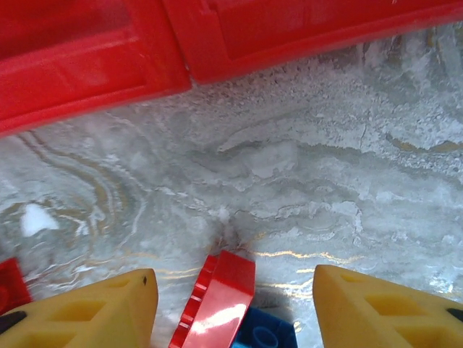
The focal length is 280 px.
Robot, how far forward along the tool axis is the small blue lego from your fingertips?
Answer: Approximately 0.018 meters.
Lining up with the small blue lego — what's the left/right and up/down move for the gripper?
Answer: About 0.013 meters right and 0.049 meters down.
